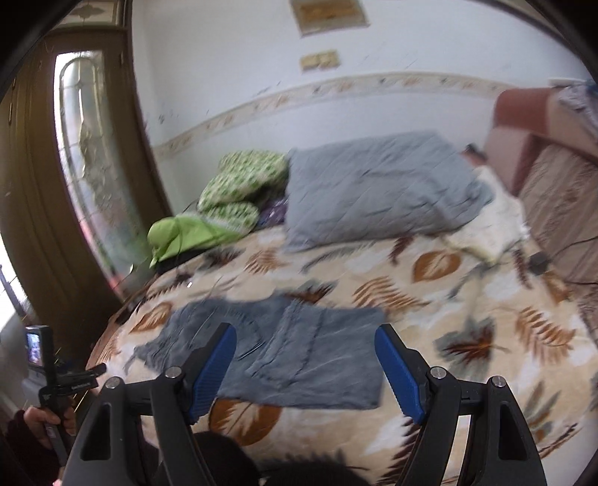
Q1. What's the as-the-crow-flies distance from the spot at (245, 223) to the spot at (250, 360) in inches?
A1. 22.3

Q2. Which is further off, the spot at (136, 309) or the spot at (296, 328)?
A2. spot at (136, 309)

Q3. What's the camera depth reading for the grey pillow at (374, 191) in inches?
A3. 24.1

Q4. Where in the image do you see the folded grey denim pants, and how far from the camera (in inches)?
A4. (292, 348), 14.2 in

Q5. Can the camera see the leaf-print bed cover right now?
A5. yes

